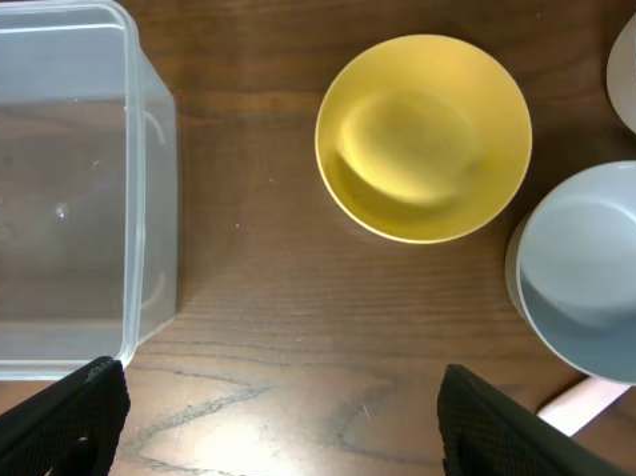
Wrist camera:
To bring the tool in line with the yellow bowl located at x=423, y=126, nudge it right.
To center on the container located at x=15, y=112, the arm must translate left.
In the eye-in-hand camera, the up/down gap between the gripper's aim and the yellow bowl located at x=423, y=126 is 2.0 cm up.
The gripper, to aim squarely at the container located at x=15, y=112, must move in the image up.
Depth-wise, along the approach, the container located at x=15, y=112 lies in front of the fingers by 25.1 cm.
